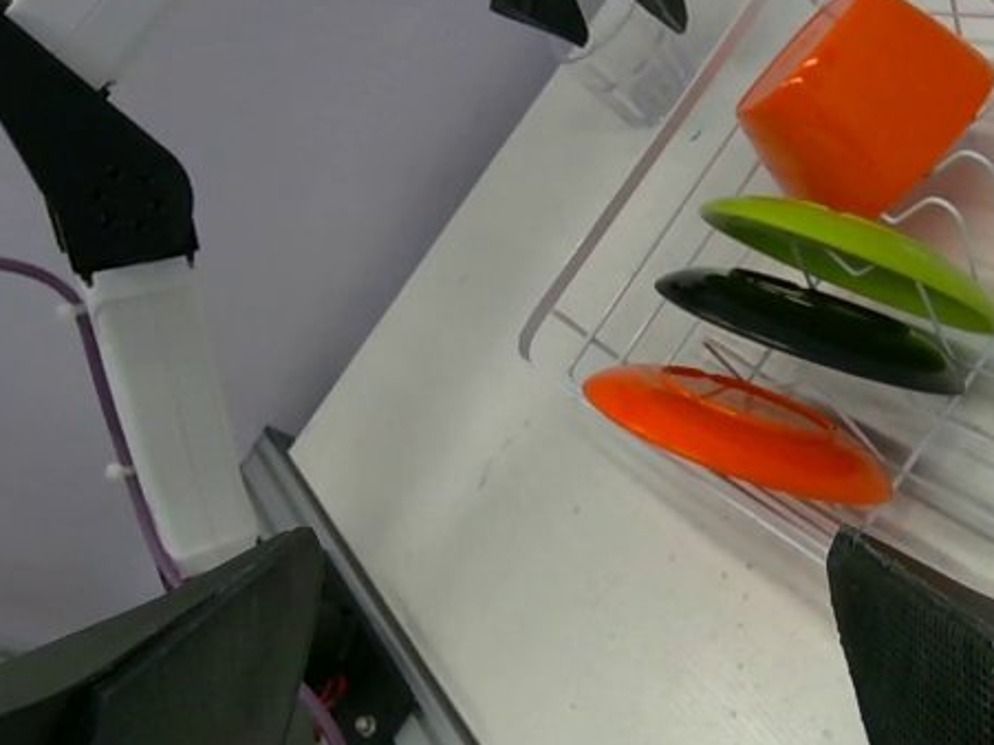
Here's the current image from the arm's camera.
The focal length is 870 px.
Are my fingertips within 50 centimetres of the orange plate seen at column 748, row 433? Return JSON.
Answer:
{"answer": true}
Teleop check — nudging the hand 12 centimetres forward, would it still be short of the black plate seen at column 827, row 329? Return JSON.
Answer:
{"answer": true}
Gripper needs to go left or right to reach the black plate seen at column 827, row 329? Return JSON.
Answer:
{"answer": "right"}
